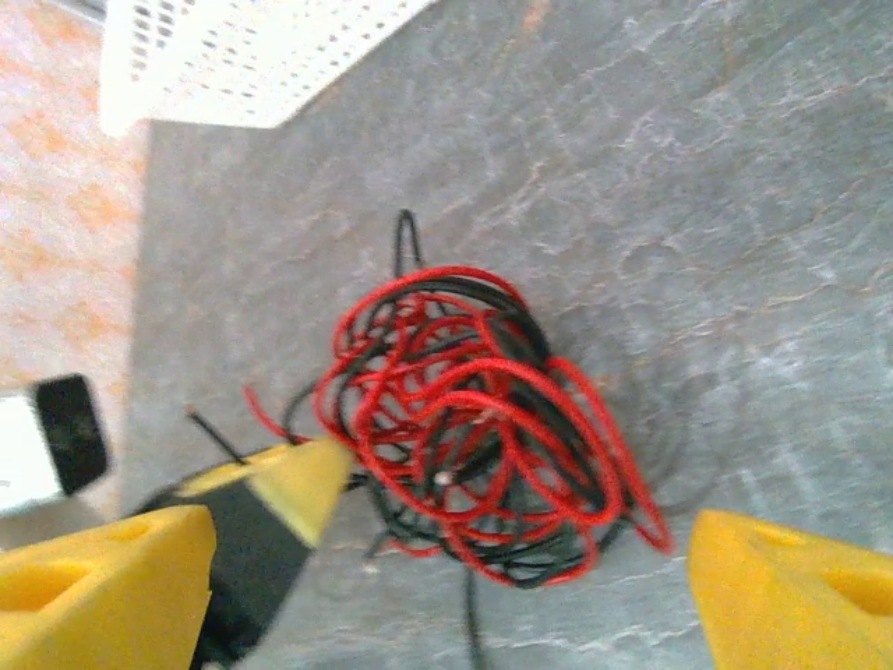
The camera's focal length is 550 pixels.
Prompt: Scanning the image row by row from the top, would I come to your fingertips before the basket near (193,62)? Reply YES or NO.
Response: NO

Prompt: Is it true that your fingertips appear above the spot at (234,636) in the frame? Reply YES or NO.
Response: YES

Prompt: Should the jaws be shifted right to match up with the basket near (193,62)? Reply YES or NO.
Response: NO

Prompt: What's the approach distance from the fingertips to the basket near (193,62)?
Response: about 227 millimetres

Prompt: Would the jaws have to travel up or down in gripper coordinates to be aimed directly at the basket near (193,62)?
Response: up

